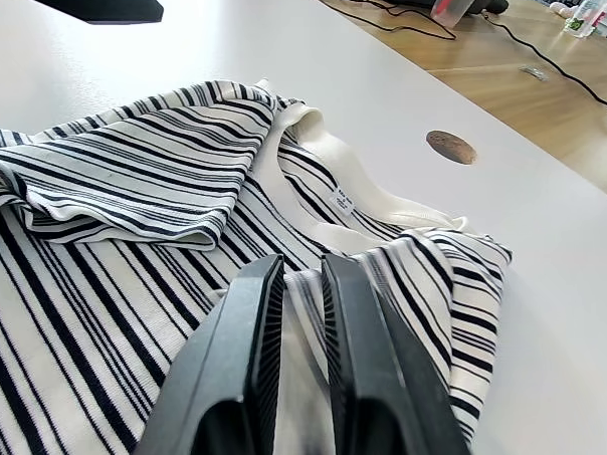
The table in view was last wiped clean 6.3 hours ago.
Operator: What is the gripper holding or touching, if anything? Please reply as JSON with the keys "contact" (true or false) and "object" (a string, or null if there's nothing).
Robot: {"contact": true, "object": "striped shirt"}
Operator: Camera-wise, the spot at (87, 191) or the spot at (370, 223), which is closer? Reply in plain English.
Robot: The spot at (87, 191) is closest.
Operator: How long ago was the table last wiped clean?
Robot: The table was last wiped clean 6.3 hours ago.
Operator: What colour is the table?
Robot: White or light grey
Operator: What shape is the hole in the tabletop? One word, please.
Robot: Round
